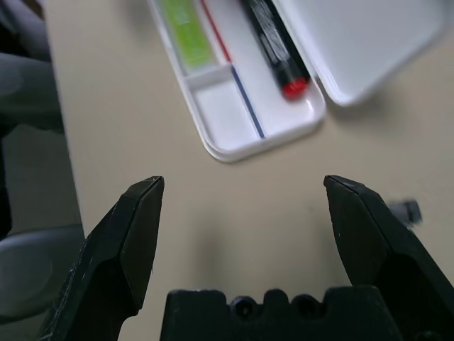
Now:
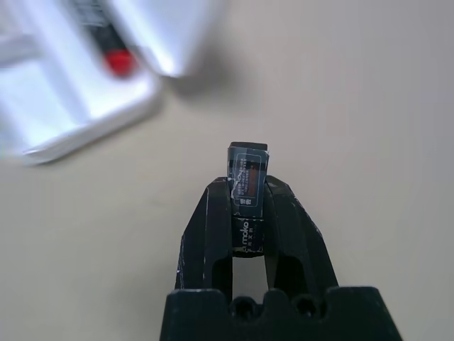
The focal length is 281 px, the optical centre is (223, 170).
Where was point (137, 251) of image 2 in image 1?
[291, 250]
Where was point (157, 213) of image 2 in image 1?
[310, 221]
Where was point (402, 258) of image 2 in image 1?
out of view
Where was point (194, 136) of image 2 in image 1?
[349, 159]
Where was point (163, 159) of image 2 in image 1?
[320, 175]
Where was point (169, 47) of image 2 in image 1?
[346, 81]
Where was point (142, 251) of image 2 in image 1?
[295, 250]
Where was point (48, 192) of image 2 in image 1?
[228, 187]
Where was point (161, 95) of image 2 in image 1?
[324, 120]
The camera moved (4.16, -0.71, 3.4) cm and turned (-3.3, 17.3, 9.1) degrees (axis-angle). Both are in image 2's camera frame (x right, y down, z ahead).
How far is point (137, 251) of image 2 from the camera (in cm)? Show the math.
Match in image 1: (291, 250)
Lens distortion: small
Corrected for the turn = (291, 250) rotated by (3.3, -17.3, -9.1) degrees = (215, 226)
Disparity in x = 215 - 137 = 78 px
Pixels from centre = 215 - 223 = -8 px
Depth = (focal length * move right - pixels from centre * move ahead) / disparity = (281 * 4.16 - (-8) * 3.4) / 78 = (1168.96 - (-27.2)) / 78 = 1196.16 / 78 = 15.3 cm
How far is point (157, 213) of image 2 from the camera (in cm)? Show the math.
Match in image 1: (310, 221)
Lens distortion: small
Corrected for the turn = (310, 221) rotated by (3.3, -17.3, -9.1) degrees = (228, 195)
Disparity in x = 228 - 157 = 71 px
Pixels from centre = 228 - 223 = 5 px
Depth = (focal length * move right - pixels from centre * move ahead) / disparity = (281 * 4.16 - 5 * 3.4) / 71 = (1168.96 - 17) / 71 = 1151.96 / 71 = 16.2 cm
